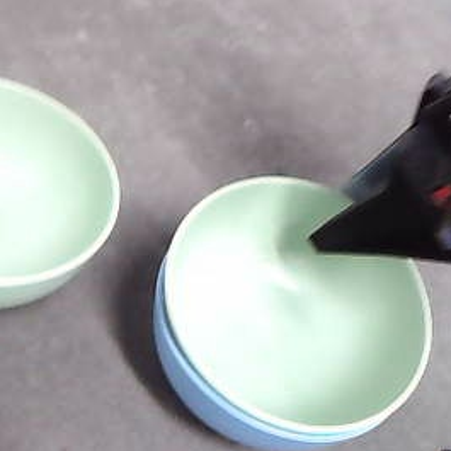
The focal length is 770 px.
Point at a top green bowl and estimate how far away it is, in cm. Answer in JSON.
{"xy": [310, 339], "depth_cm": 43.1}
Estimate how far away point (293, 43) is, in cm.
63.2
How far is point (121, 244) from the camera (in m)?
0.46
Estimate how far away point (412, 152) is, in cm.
36.8
